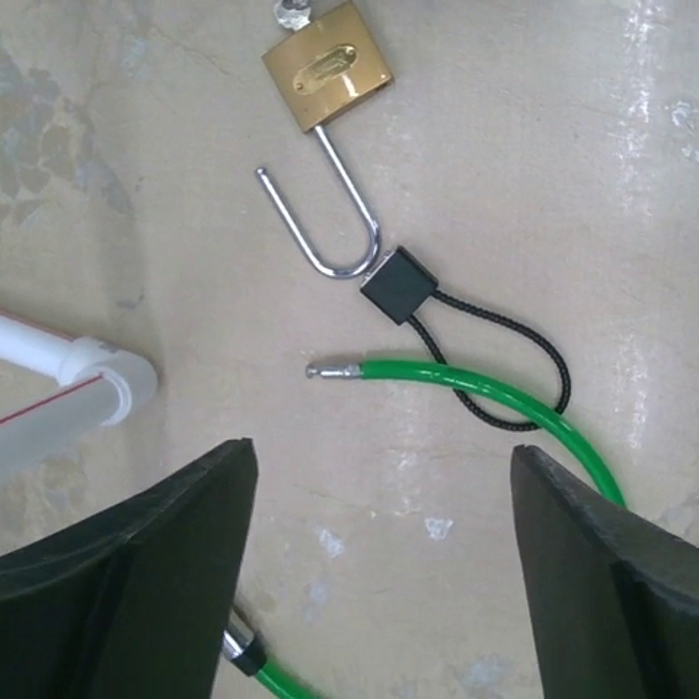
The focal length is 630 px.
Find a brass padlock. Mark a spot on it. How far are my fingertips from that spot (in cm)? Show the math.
Where the fingertips would meet: pixel (380, 458), depth ≈ 14.8 cm
Brass padlock: pixel (325, 64), depth ≈ 32.7 cm
Ahead = object depth − fingertip depth = 32.7 − 14.8 = 17.9 cm
Right of the fingertips ≈ -3.9 cm
Down from the fingertips ≈ -17.7 cm
Distance = √(ahead² + right² + down²) = √(17.9² + (-3.9)² + (-17.7)²) = 25.5 cm
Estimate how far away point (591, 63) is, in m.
0.34
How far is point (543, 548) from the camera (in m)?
0.11
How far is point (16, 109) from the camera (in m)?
0.35
